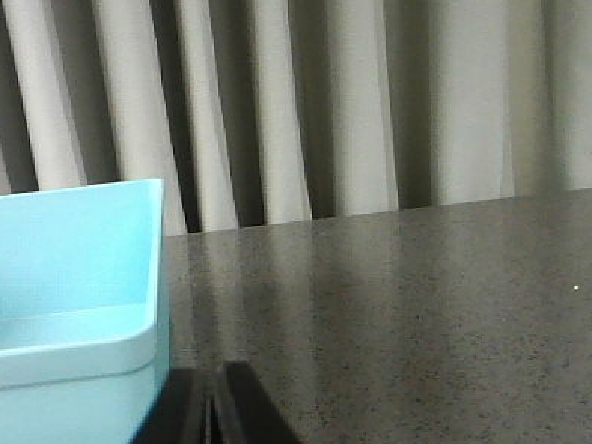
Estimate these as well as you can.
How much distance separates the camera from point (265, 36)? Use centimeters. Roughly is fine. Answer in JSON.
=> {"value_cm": 73}
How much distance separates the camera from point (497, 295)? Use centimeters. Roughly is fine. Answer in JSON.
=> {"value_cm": 55}
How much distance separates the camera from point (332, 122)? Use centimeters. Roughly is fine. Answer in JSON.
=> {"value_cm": 78}
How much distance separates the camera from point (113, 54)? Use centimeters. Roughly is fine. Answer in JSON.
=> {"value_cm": 73}
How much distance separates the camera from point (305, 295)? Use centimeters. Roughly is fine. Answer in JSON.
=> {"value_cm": 58}
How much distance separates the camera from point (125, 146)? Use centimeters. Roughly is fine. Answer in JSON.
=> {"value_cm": 76}
